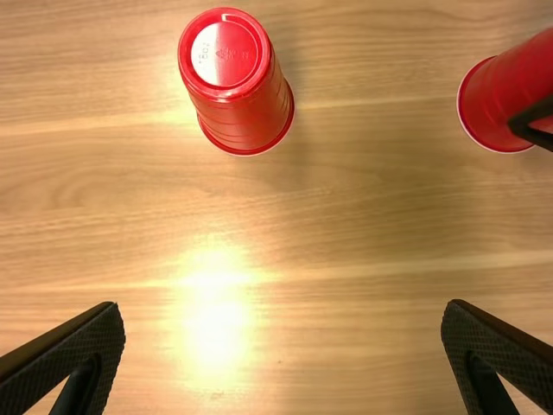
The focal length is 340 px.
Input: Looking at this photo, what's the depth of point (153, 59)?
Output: 334 mm
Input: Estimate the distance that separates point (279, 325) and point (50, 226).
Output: 246 mm
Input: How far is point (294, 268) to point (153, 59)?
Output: 249 mm
